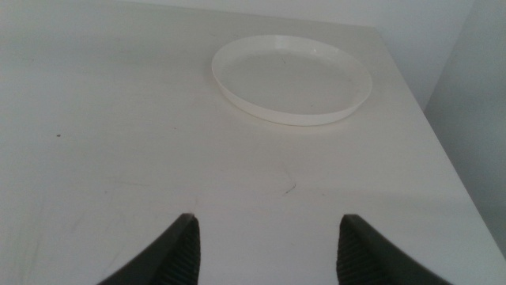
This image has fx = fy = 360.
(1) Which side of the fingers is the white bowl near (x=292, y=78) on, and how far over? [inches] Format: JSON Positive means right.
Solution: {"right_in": 1.6}
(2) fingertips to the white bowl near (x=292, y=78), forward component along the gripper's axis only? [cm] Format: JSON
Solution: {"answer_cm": 34.2}
